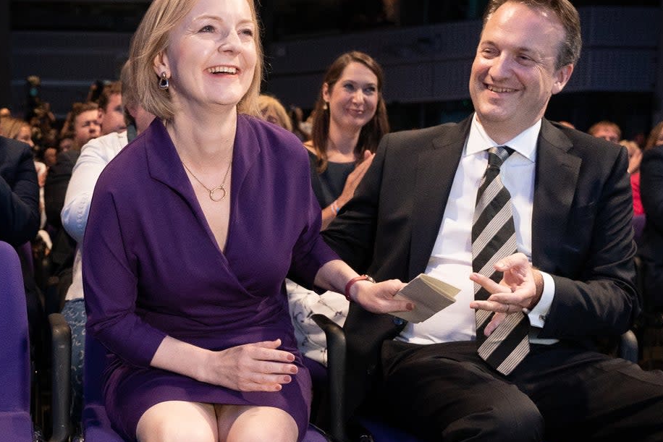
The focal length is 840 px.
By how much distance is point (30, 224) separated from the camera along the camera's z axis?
2.84 meters

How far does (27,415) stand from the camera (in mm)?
2088

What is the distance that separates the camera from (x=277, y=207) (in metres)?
1.99

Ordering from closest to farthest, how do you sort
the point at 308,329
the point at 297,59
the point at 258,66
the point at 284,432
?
the point at 284,432, the point at 258,66, the point at 308,329, the point at 297,59

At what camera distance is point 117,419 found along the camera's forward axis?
73.2 inches

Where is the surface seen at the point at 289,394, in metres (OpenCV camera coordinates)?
(-0.10, 0.39, 1.88)

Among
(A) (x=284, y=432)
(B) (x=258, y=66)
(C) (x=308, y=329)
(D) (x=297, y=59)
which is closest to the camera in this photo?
(A) (x=284, y=432)

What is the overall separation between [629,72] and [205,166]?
405 inches

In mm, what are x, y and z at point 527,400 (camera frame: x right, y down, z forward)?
(433, 397, 1848)

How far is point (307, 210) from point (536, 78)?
684 millimetres

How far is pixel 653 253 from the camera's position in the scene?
377 centimetres

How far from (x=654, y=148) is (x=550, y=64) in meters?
1.87

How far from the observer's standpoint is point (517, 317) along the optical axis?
2.00m

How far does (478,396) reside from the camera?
1.86m

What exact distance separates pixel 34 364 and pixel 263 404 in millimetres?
940

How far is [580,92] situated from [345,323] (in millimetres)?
9925

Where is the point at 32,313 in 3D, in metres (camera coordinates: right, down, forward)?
(-1.00, 0.31, 2.80)

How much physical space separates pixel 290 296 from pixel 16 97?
14655 millimetres

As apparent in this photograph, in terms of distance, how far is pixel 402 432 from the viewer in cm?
200

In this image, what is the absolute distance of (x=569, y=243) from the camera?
82.7 inches

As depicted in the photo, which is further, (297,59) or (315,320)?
(297,59)

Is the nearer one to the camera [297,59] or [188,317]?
[188,317]
